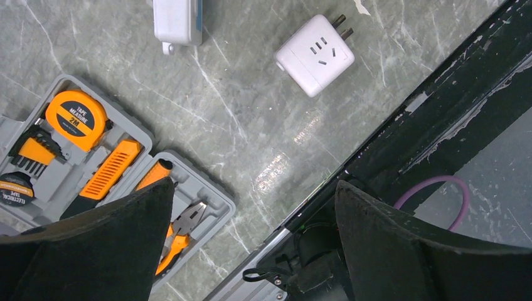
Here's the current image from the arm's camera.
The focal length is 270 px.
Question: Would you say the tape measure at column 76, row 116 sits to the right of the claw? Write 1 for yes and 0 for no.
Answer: 0

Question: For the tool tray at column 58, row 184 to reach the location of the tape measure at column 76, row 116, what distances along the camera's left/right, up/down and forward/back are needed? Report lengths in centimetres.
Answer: right: 4.9 cm / up: 8.0 cm / back: 3.6 cm

